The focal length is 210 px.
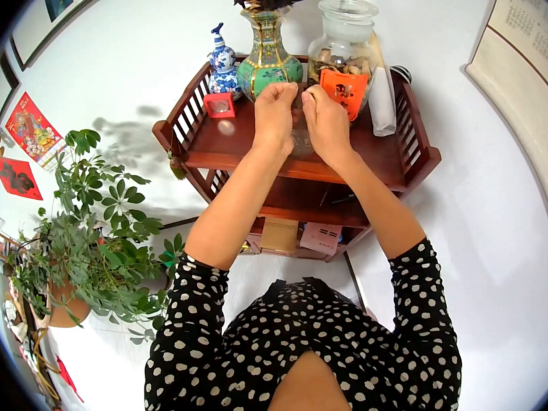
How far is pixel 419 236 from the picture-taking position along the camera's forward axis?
0.274 m

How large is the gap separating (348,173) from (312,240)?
52.8cm

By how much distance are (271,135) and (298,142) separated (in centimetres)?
13.3

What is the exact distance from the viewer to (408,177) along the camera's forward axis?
0.364 meters

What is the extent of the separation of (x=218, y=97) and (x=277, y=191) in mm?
343

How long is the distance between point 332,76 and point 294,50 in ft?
0.985

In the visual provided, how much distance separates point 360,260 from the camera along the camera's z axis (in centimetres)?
127.1

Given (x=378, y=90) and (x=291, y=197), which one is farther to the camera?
(x=291, y=197)

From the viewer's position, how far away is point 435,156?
277 millimetres

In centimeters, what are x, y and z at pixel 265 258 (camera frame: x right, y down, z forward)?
(-6.3, 38.6, 150.7)

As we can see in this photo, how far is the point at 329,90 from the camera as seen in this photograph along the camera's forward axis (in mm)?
357

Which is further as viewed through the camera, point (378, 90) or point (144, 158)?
point (144, 158)

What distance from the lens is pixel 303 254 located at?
1236mm

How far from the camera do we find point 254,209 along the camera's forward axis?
1.027 feet

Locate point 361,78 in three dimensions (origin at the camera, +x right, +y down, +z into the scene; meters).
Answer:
(0.173, -0.254, 0.338)

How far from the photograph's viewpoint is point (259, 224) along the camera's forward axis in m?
0.920

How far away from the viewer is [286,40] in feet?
1.704

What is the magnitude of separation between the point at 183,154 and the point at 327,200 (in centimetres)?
46.9

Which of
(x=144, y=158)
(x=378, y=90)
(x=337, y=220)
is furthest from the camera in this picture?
(x=144, y=158)

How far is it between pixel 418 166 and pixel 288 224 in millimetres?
646

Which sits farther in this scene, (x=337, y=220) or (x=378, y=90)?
(x=337, y=220)

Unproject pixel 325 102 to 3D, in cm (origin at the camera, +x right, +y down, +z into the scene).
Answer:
(7.4, -15.0, 27.4)

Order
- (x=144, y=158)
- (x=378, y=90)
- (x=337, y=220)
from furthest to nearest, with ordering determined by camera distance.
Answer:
1. (x=144, y=158)
2. (x=337, y=220)
3. (x=378, y=90)
